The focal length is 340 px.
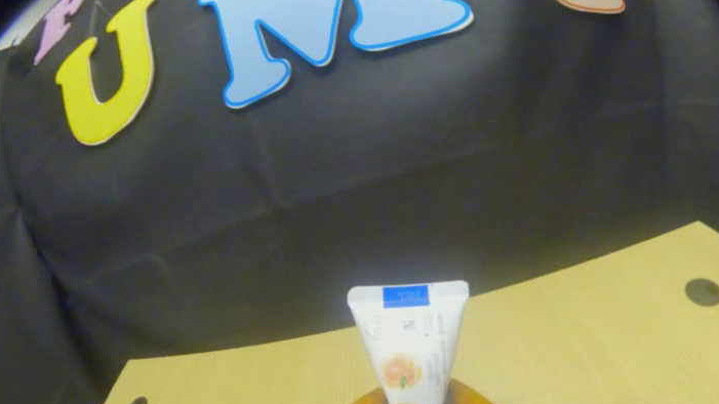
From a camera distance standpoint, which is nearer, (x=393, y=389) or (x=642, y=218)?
(x=393, y=389)

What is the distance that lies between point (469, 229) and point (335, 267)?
0.675 ft

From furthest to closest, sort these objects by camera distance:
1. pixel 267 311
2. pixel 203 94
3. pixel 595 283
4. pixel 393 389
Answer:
pixel 267 311 > pixel 203 94 > pixel 595 283 > pixel 393 389

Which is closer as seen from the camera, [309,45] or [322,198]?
[309,45]

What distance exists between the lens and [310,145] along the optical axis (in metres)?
0.424

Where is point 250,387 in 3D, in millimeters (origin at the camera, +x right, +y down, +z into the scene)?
(-155, 261, 350)

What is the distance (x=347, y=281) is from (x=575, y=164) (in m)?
0.397

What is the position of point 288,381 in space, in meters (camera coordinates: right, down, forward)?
(-0.099, 0.246, 0.348)

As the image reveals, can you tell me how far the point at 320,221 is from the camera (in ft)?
1.509

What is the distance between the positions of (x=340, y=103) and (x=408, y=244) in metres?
0.238

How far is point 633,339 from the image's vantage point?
0.227m

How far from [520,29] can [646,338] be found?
0.450 meters

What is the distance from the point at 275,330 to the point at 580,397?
49.9cm

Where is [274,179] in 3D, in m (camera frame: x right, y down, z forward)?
(-0.118, -0.037, 0.446)

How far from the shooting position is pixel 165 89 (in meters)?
0.410

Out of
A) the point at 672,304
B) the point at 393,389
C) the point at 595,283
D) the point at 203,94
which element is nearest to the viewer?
the point at 393,389

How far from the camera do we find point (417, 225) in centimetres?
44.6

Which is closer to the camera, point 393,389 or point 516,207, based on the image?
point 393,389

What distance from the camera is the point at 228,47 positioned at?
1.264 feet

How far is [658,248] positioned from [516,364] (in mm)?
324

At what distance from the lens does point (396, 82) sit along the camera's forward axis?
38.4 cm

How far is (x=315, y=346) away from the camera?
16.04 inches

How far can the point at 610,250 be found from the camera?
1.446ft
